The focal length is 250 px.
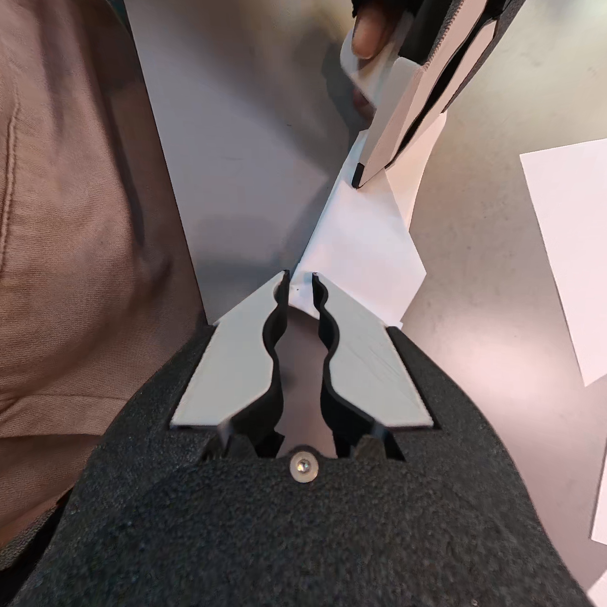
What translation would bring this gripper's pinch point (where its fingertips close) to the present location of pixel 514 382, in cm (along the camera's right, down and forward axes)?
(17.2, 7.9, 5.5)

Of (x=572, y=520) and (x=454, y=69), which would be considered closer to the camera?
(x=454, y=69)

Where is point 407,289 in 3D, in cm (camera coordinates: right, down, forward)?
(7.6, -1.0, 18.4)

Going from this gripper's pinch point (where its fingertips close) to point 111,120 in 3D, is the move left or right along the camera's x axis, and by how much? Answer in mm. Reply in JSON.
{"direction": "left", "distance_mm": 121}

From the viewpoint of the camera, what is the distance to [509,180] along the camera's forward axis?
0.220 meters

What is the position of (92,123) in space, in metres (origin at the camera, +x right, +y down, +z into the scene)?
(-0.125, -0.106, 0.150)

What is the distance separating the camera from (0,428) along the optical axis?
11.9cm

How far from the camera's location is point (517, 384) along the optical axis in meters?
0.208

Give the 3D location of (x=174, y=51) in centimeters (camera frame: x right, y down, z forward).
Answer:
(-7.5, -14.7, 14.9)

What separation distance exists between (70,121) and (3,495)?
0.201 m

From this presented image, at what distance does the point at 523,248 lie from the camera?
0.220m

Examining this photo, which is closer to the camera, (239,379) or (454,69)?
(239,379)

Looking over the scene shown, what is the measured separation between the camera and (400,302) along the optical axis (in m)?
0.182

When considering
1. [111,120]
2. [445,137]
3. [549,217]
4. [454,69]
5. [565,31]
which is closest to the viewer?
[454,69]

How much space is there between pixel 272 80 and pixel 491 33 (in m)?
0.126

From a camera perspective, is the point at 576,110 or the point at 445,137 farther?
the point at 576,110

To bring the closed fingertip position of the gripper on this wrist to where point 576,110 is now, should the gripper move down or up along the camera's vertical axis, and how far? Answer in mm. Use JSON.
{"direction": "up", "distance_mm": 176}

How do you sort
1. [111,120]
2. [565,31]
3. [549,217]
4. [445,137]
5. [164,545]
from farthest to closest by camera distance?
[565,31]
[549,217]
[445,137]
[111,120]
[164,545]

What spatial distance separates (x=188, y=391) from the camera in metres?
0.071

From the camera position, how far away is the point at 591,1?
0.880 feet

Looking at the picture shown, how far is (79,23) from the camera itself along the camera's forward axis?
158 mm

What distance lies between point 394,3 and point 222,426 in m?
0.194

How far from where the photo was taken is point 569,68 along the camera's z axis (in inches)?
9.91

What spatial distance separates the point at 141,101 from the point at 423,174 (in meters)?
0.203

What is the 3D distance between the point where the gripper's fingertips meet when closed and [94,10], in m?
0.224

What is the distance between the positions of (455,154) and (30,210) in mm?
277

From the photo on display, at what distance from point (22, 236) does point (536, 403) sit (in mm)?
358
